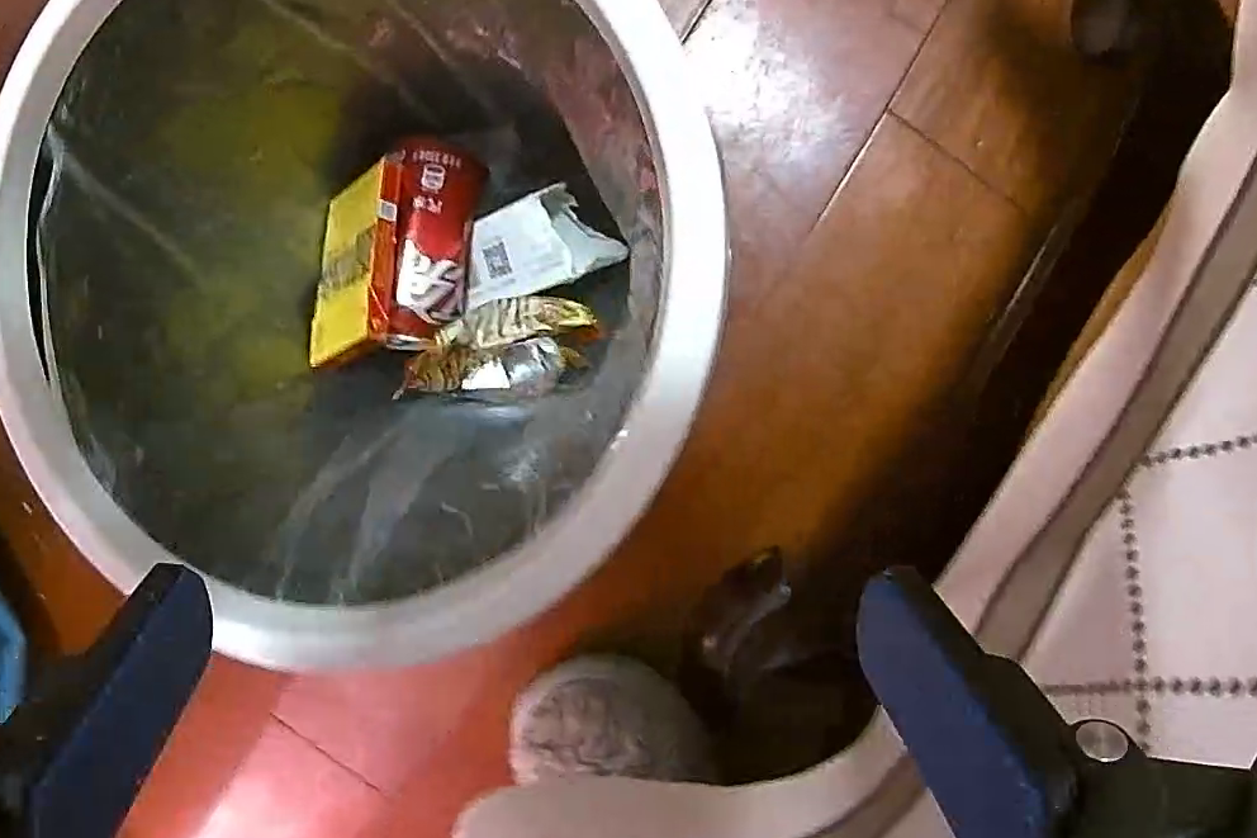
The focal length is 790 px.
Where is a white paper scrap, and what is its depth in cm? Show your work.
Location: (539, 241)
Edge pixels: (513, 202), (550, 288)
Size in the image = √((550 − 513)² + (288 − 202)²) = 94 px
Real size ≈ 4.5 cm
Depth = focal length × real size ÷ size in the image = 790 × 4.5 ÷ 94 = 37.8 cm
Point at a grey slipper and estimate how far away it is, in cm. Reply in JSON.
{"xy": [603, 725], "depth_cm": 40.8}
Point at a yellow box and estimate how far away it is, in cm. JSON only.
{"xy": [352, 279], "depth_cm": 36.9}
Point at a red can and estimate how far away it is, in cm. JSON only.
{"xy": [435, 247], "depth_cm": 37.8}
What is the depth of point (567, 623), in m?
0.47
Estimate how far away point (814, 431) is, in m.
0.43
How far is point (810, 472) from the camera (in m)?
0.43
